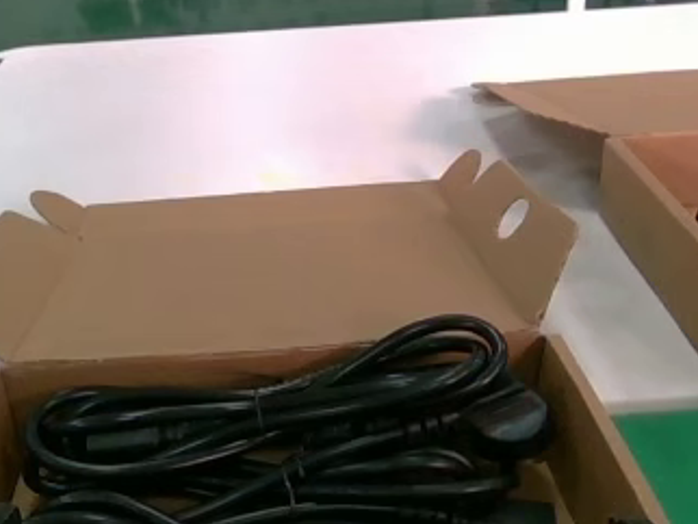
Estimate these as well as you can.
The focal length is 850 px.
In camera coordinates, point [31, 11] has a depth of 353.4cm.
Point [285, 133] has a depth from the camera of 64.0cm.
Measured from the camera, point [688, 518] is 34.2cm away.
